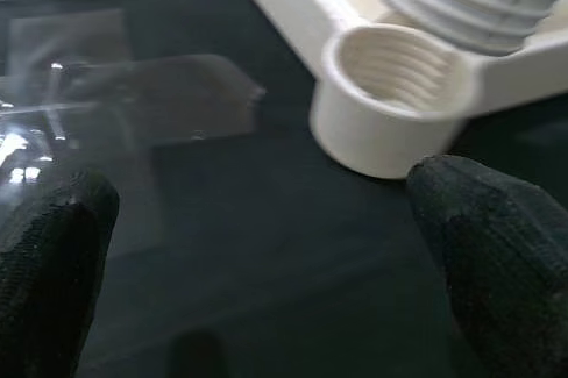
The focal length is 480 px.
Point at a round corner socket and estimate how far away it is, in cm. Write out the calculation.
Location: (397, 90)
Opposite edges: (317, 86), (467, 117)
Apparent span = √((467 - 317)² + (117 - 86)²) = 153 px
Real span ≈ 5.1 cm
Distance = focal length × real span / apparent span = 480 × 5.1 / 153 = 16.0 cm
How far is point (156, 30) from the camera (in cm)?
22.7
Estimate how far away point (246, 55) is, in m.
0.219
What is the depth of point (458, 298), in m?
0.080
